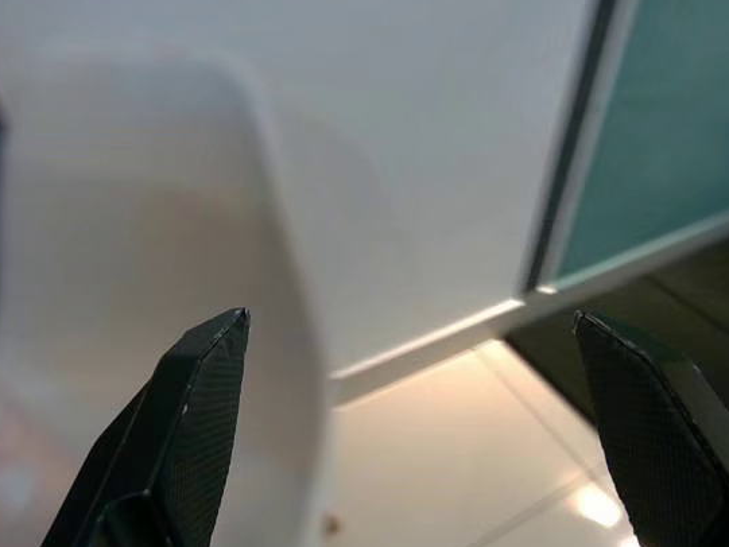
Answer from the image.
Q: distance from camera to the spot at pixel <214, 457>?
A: 8.7 cm or so.
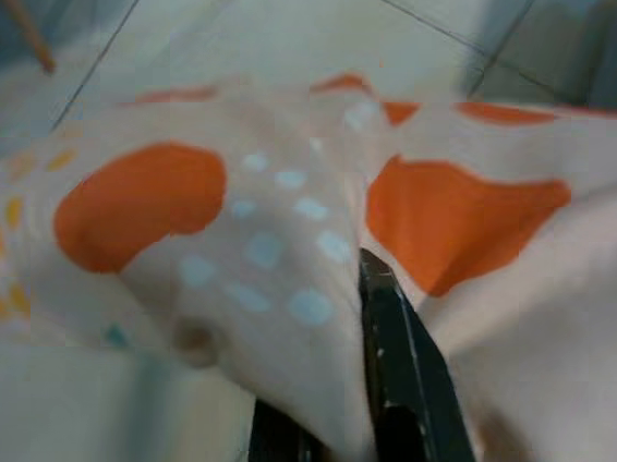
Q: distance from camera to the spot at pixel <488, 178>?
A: 11.9 cm or so.
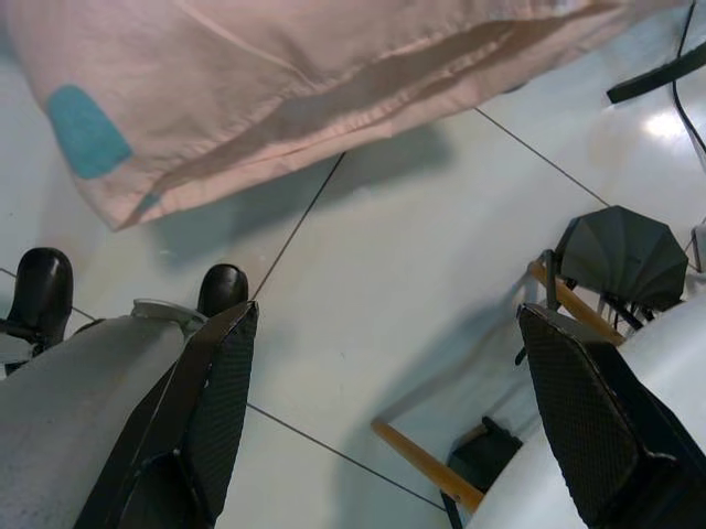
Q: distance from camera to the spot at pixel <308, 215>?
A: 69.7 cm or so.
